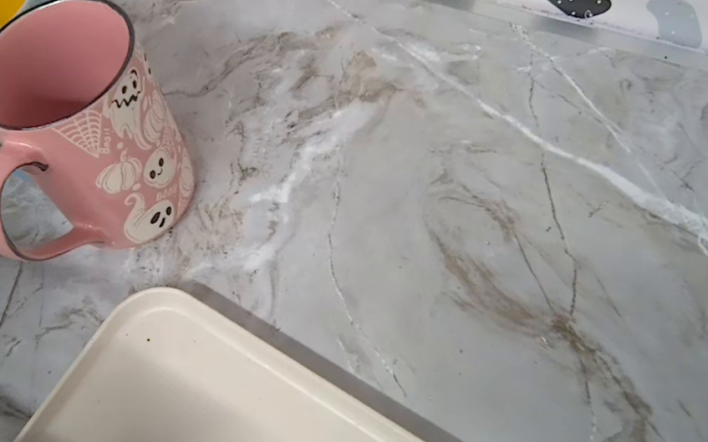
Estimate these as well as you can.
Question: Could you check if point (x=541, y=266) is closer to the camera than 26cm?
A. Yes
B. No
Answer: B. No

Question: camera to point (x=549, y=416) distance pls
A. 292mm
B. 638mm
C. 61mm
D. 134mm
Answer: A. 292mm

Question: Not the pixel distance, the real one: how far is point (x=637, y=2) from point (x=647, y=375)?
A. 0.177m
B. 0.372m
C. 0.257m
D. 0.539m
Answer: C. 0.257m

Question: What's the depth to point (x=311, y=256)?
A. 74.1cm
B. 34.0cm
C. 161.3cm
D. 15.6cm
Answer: B. 34.0cm

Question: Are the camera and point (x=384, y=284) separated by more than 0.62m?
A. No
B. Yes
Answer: A. No

